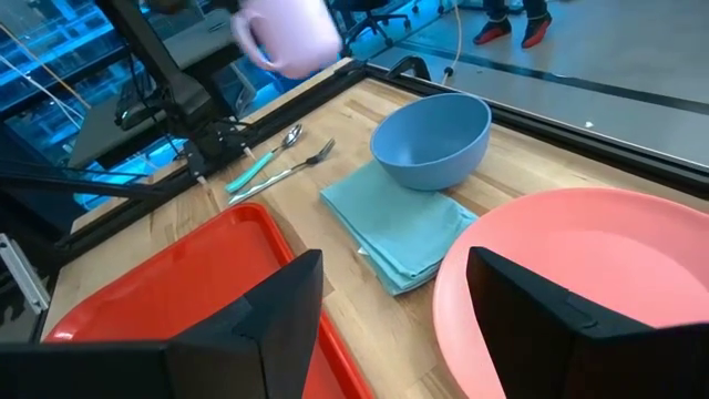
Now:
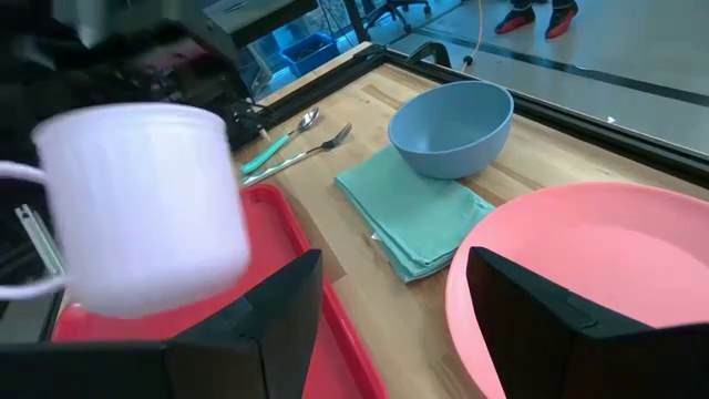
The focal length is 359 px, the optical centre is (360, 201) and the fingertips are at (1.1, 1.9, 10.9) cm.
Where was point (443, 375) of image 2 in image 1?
[434, 387]
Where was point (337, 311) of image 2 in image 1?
[326, 328]
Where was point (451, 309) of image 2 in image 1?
[439, 322]
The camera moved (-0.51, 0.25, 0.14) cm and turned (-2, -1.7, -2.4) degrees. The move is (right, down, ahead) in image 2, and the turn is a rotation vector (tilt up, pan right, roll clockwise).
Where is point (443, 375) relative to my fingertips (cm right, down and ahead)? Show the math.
Same point in image 1: (434, 387)
Lens distortion: small
With the camera's turn undone = (434, 387) rotated by (2, 1.7, 2.4) degrees = (436, 376)
Parallax in x = 436 - 443 = -7 px, too small to triangulate
Estimated depth ≈ 28.8 cm
Right of the camera = (x - centre x) * depth / focal length = (443 - 360) * 28.8 / 359 = 6.7 cm
Down from the camera = (y - centre y) * depth / focal length = (375 - 201) * 28.8 / 359 = 14.0 cm
From the fingertips = (right, down, depth) - fingertips = (6.7, 14.0, 28.8) - (1.1, 1.9, 10.9) = (5.6, 12.1, 17.9) cm
Between the fingers? no
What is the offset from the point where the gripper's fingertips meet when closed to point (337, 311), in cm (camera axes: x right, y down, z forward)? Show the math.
Same point in image 1: (326, 328)
Lens distortion: small
With the camera's turn undone = (326, 328) rotated by (2, 1.7, 2.4) degrees = (332, 312)
Parallax in x = 332 - 337 = -5 px, too small to triangulate
Estimated depth ≈ 34.6 cm
Right of the camera = (x - centre x) * depth / focal length = (337 - 360) * 34.6 / 359 = -2.2 cm
Down from the camera = (y - centre y) * depth / focal length = (311 - 201) * 34.6 / 359 = 10.6 cm
From the fingertips = (right, down, depth) - fingertips = (-2.2, 10.6, 34.6) - (1.1, 1.9, 10.9) = (-3.3, 8.7, 23.7) cm
Between the fingers? no
